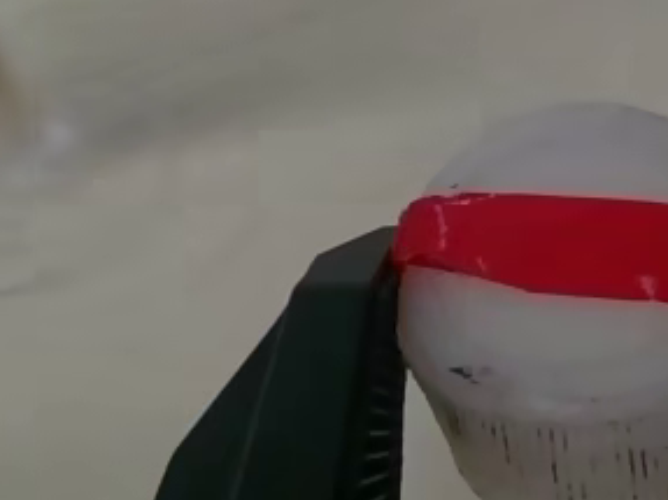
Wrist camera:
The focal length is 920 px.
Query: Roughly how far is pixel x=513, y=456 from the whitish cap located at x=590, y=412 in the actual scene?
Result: 1.1 cm
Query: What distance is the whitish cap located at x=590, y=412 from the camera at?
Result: 7.0 cm
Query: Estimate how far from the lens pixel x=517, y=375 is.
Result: 7.2 cm
